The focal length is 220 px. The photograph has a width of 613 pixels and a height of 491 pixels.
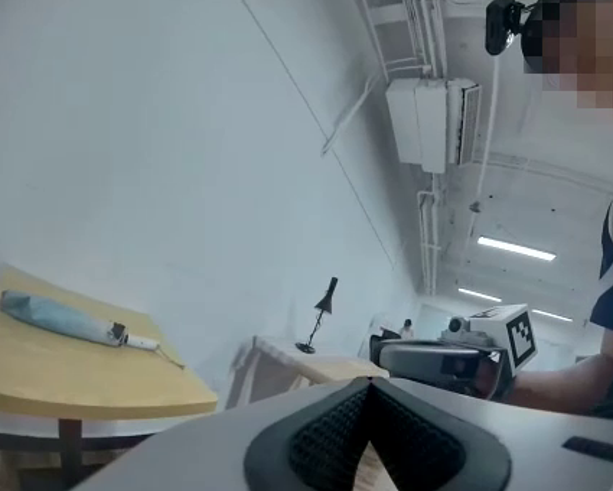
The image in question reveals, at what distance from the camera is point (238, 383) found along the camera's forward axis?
51.51 inches

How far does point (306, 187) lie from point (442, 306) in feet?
20.036

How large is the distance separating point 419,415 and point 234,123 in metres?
1.225

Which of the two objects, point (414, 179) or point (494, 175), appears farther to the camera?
point (414, 179)

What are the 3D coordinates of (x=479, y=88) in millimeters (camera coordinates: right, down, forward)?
(1263, -1317, 1198)

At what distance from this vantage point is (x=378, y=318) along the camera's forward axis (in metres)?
3.271

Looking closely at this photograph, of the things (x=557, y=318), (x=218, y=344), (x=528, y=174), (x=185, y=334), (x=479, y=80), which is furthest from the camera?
(x=557, y=318)

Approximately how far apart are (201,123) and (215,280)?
73.1cm

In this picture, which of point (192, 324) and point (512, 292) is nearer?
point (192, 324)

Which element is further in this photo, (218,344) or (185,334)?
(218,344)

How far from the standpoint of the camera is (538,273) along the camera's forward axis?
347.2cm

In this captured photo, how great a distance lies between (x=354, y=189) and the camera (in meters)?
1.981

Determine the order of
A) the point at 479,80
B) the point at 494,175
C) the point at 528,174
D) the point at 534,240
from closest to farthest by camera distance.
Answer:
the point at 479,80, the point at 528,174, the point at 494,175, the point at 534,240

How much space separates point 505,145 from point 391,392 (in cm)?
307.1

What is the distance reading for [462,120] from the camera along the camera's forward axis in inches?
56.97

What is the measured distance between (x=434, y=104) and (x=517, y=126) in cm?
116.3

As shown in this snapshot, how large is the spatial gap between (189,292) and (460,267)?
6625mm

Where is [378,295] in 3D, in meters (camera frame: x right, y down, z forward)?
(1.076, 0.757, 3.118)

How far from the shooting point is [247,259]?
1253 millimetres

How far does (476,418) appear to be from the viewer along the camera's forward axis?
0.046 metres

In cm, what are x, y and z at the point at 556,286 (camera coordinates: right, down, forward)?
(664.1, 97.2, 340.1)

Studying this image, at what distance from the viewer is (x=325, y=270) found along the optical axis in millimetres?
1881

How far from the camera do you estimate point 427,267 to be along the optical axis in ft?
13.792
